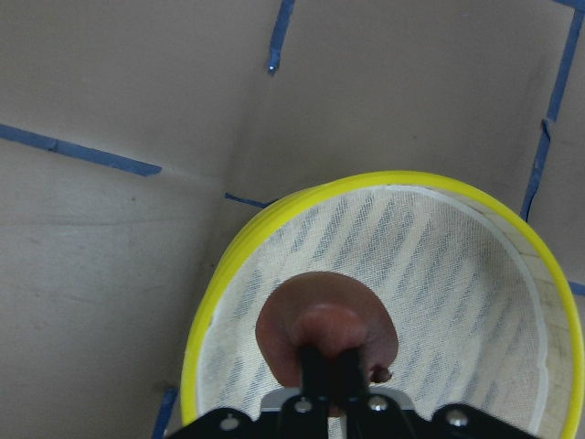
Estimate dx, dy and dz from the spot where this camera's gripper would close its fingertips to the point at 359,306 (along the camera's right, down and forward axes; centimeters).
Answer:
(1.4, -2.3, 1.2)

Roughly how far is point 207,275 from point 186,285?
18mm

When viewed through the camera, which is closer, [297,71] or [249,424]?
[249,424]

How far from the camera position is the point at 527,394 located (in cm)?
26.4

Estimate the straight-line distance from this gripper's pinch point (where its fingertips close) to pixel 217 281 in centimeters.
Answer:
8.7

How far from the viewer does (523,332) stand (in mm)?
267

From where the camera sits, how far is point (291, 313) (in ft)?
0.56

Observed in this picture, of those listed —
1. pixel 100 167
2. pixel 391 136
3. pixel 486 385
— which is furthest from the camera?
pixel 391 136

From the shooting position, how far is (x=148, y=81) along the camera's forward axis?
1.061 ft

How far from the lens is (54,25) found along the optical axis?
31.5 cm

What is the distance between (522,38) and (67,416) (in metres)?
0.48

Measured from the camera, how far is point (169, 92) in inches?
12.81

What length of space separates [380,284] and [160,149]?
0.19m

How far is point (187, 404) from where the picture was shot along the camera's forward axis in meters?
0.23

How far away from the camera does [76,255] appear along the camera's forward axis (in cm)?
32.0

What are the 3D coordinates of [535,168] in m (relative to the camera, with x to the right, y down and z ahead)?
(0.206, -0.045, 0.362)

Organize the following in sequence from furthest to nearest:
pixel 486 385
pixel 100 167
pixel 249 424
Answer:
pixel 100 167 → pixel 486 385 → pixel 249 424

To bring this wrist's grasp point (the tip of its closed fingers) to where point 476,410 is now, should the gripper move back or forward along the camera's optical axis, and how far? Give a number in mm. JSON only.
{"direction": "back", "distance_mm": 51}

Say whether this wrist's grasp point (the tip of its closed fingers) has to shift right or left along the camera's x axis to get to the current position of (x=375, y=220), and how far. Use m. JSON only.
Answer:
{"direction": "right", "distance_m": 0.038}

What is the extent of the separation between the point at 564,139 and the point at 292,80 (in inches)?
9.43

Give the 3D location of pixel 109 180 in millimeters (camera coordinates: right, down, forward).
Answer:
(-141, -31, 321)

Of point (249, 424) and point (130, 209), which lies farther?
point (130, 209)

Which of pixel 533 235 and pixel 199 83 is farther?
pixel 199 83

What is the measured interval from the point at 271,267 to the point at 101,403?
18.7 centimetres

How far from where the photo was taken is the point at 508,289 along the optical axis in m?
0.27

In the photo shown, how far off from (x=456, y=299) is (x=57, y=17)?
350 mm

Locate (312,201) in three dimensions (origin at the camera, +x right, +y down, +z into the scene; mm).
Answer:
(9, -10, 223)
